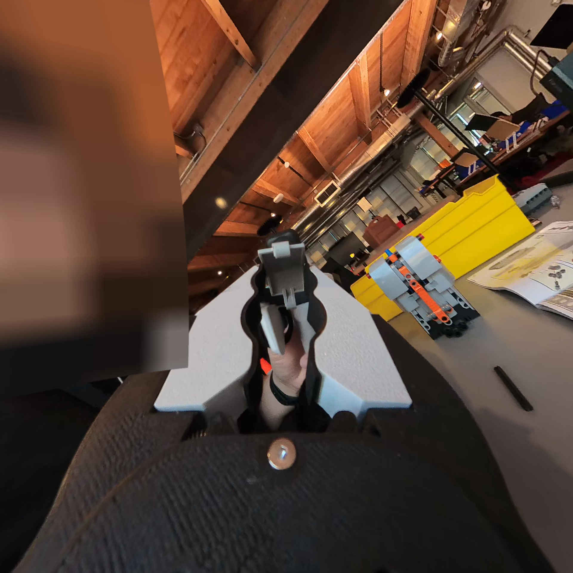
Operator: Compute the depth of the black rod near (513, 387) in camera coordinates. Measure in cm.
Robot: Roughly 16.0cm from the viewpoint.
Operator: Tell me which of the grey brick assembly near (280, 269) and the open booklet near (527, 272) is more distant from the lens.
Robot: It would be the open booklet.
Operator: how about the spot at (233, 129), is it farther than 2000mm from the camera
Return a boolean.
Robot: true
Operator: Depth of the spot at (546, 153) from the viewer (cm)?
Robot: It's 290.2cm away.
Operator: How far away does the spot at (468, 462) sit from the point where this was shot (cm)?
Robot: About 5.2cm from the camera.
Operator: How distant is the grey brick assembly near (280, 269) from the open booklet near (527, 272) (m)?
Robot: It's about 0.274m.
